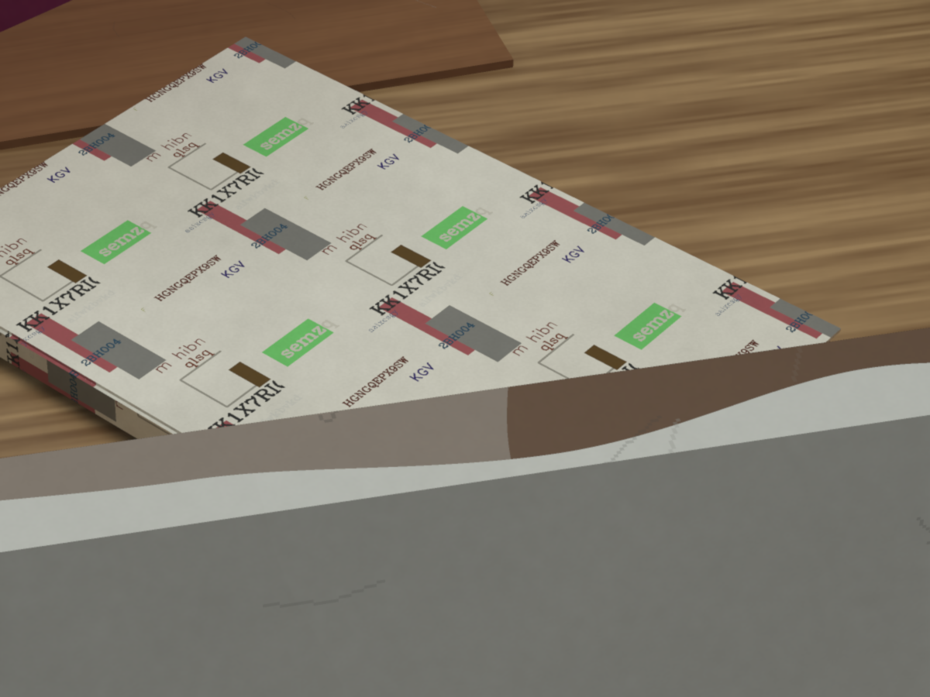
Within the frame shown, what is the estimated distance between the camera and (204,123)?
801mm

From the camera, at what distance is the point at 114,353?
0.720 meters

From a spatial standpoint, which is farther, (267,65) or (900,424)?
(267,65)

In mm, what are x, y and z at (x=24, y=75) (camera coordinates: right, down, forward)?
(-134, -83, 835)

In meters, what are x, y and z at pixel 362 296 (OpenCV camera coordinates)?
(-0.028, -0.014, 0.742)

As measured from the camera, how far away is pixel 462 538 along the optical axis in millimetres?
414

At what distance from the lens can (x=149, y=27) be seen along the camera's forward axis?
0.858 metres

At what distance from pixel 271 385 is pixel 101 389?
0.145 ft

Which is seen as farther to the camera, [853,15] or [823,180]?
[853,15]

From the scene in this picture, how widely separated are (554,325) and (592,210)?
0.053m

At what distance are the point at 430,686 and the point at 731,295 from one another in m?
0.331

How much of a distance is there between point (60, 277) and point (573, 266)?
0.460 ft

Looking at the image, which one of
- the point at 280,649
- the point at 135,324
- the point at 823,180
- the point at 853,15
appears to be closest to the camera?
the point at 280,649

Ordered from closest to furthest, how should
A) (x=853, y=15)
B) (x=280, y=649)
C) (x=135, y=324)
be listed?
(x=280, y=649)
(x=135, y=324)
(x=853, y=15)

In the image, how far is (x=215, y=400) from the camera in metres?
0.707

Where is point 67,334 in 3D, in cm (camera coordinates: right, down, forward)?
(-10.5, -0.4, 72.5)

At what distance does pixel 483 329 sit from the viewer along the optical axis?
2.404 feet

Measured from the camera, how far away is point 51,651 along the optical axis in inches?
16.06

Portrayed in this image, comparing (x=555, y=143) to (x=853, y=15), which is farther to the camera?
(x=853, y=15)

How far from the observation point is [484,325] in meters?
0.734

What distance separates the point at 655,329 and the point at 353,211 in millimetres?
96

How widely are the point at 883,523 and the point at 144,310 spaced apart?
13.26 inches

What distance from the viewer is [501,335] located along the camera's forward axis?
0.731 m
